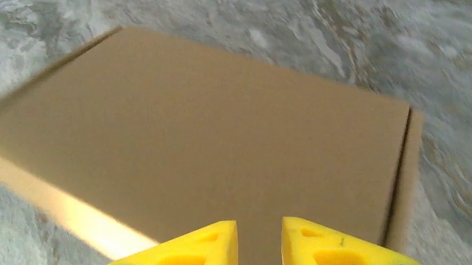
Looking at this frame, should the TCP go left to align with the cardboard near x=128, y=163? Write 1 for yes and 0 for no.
1

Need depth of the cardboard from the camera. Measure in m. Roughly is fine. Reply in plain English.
The cardboard sits about 0.20 meters away.

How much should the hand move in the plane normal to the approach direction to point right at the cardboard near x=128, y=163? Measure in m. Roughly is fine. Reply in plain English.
Shift 0.08 meters left and 0.04 meters down.

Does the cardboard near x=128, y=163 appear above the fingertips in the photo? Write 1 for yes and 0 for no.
1.

